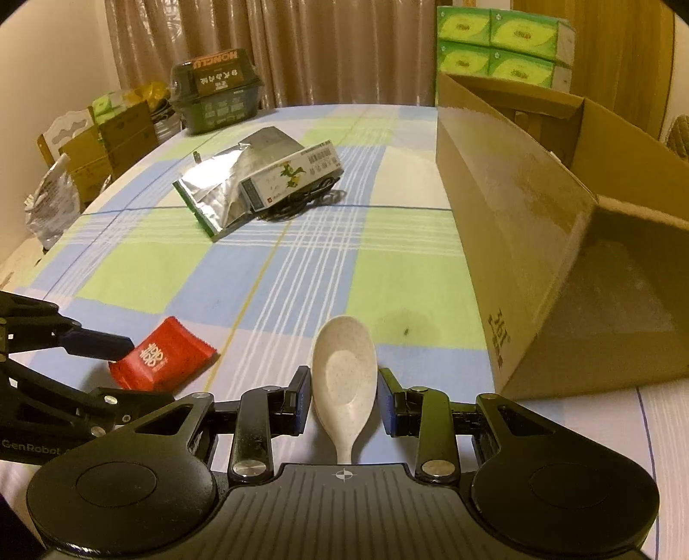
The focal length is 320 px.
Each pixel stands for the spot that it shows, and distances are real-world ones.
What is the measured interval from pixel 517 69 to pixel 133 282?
2.118 feet

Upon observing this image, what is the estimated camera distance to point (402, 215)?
31.0 cm

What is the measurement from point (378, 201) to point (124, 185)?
0.460 metres

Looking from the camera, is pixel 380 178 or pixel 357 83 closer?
pixel 380 178

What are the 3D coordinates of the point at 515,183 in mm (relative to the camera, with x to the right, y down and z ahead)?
(85, -57, 136)

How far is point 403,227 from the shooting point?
296mm

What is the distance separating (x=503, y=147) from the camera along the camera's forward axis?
0.146 metres

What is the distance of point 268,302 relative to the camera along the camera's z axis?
23.9 cm

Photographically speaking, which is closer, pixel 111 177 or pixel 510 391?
pixel 510 391

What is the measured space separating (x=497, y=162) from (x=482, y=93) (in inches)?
9.38

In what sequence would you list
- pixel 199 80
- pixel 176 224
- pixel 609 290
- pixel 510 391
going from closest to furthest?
pixel 609 290 → pixel 510 391 → pixel 176 224 → pixel 199 80

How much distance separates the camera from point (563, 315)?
11.1 centimetres

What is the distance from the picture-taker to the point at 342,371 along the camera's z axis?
0.148 meters

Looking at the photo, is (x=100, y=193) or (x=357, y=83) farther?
(x=357, y=83)

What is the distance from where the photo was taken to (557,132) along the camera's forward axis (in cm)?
31.8

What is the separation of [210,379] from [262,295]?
0.258 ft

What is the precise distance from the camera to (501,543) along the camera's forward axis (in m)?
0.037

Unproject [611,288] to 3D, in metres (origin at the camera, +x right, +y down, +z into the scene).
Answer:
(0.107, -0.004, 0.096)

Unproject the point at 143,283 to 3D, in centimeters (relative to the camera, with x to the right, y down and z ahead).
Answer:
(-19.2, -1.5, 26.8)

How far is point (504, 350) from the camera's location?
161mm

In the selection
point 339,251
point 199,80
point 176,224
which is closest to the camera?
point 339,251

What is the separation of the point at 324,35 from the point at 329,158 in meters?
1.290

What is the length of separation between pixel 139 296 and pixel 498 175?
0.299m
